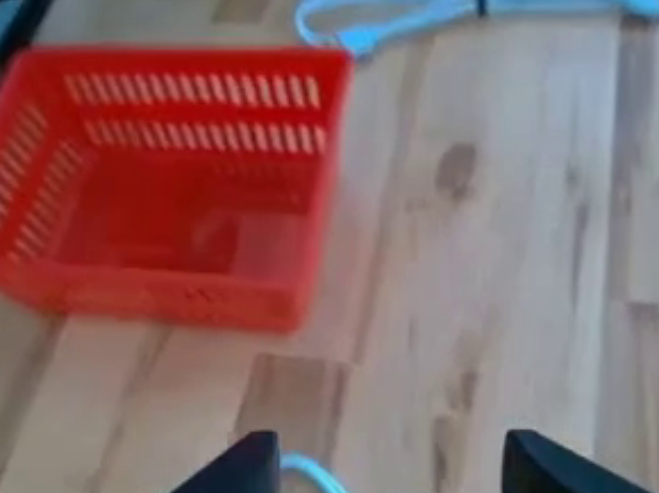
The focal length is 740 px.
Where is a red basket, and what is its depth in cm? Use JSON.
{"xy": [132, 203], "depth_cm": 34.5}
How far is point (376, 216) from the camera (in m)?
0.322
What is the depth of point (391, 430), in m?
0.276
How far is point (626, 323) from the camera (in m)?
0.281
